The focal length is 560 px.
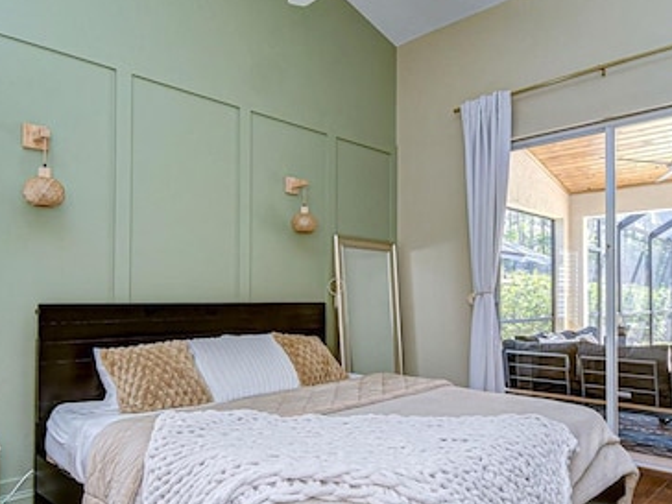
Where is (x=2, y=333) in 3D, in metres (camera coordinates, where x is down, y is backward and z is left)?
(0.42, -2.90, 1.71)

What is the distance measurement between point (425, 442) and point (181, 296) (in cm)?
214

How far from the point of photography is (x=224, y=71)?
3.93m

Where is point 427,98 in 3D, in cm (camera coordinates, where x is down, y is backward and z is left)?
(-138, -510, -83)

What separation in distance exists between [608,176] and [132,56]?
3271mm

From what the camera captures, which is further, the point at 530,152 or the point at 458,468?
the point at 530,152

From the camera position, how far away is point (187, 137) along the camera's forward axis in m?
3.70

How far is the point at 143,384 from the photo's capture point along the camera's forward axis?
2828mm

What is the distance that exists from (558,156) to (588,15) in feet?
3.27

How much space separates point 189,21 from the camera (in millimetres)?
3746

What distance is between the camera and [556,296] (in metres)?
4.28

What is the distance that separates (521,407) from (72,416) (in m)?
2.18

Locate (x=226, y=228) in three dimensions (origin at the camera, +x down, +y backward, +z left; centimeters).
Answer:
(-16, -389, 76)

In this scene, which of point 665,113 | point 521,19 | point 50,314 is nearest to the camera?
point 50,314

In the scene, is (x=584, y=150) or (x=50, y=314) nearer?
(x=50, y=314)

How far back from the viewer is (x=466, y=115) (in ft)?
15.3

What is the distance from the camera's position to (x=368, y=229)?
16.3ft

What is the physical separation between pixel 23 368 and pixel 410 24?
13.3 ft

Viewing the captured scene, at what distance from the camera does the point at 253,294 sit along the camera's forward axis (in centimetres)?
405

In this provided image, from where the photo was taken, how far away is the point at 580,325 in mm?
4102

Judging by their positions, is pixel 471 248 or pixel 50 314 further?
pixel 471 248

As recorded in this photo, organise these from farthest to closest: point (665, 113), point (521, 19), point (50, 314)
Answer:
point (521, 19) → point (665, 113) → point (50, 314)

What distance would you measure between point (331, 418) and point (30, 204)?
194 centimetres
